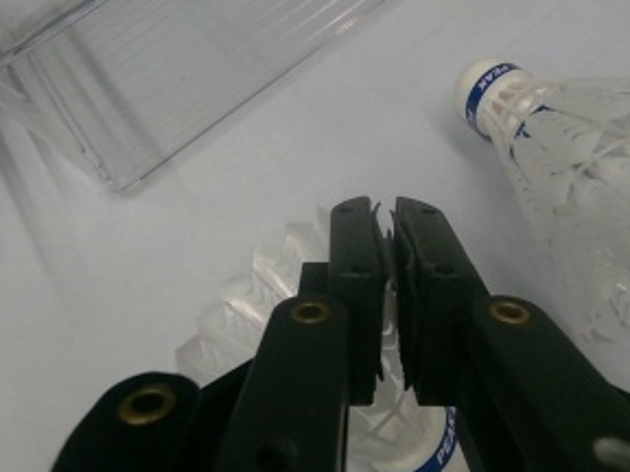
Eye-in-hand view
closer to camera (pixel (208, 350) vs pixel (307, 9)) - Pixel (208, 350)
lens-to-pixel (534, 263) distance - 0.16 m
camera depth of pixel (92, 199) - 0.22 m
